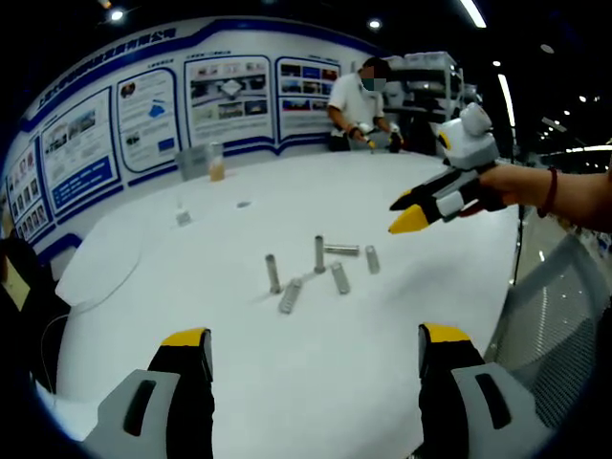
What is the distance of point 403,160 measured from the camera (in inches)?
44.94

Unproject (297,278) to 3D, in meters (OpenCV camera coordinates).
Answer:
(-0.019, 0.063, 0.286)

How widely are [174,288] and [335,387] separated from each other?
0.274 m

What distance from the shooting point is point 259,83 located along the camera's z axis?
173.5cm

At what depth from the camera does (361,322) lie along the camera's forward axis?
21.8 cm

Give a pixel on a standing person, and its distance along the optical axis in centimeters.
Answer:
(359,96), 131.1 centimeters

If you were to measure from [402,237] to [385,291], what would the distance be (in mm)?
155

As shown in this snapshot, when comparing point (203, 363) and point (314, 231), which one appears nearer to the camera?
point (203, 363)

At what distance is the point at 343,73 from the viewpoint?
2.152 metres

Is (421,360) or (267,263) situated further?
(267,263)

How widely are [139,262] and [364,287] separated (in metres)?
0.446

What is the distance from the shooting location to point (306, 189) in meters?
0.625

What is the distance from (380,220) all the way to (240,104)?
82.92 inches

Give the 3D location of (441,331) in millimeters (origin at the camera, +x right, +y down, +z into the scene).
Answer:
(69, 51, 83)

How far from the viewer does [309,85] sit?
2.030 metres

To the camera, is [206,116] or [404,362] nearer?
[404,362]

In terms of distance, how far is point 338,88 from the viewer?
128.3 cm

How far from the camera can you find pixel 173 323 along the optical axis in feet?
0.682
